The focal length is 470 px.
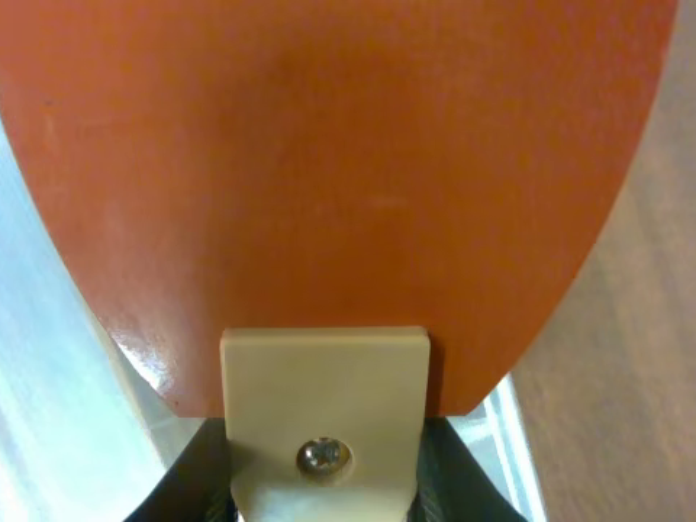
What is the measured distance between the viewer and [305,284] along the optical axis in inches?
3.38

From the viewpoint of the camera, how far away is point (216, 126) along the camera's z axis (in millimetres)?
78

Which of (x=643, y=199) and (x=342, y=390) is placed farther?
(x=643, y=199)

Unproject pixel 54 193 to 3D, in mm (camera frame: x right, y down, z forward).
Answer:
(-54, -12, 83)

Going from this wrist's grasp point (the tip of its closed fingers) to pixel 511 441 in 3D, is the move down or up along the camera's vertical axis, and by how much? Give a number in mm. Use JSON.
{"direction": "down", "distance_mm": 80}

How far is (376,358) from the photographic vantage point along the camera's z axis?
8.5cm

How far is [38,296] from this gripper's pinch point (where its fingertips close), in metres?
0.218

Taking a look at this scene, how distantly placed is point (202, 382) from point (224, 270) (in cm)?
2.3

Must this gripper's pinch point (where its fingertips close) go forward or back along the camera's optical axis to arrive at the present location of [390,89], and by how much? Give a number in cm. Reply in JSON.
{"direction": "back", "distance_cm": 1.7}

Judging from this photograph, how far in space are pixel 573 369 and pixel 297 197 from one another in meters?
0.285

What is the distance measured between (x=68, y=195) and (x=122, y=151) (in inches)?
0.55

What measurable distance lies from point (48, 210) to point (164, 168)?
0.083 feet

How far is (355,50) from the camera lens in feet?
0.248

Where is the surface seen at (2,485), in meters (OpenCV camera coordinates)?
(-0.194, 0.126, 0.248)

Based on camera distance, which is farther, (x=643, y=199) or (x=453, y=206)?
(x=643, y=199)

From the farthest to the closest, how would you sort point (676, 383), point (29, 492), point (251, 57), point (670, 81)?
point (676, 383) > point (670, 81) > point (29, 492) > point (251, 57)

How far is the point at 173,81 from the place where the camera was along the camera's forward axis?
0.076 metres

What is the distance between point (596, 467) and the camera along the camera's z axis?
32.0 cm

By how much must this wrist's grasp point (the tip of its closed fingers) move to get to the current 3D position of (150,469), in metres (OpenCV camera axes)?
(-0.107, 0.086, 0.169)

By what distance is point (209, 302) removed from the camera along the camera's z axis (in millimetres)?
87

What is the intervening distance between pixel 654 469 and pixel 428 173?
0.348 metres

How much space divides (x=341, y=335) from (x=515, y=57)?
0.180 feet

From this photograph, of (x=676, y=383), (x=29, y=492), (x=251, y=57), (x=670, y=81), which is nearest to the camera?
(x=251, y=57)

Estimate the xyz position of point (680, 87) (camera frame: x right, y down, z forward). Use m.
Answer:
(0.205, -0.107, 0.304)

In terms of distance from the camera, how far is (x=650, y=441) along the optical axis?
326 mm

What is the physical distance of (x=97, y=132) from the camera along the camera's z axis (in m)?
0.079
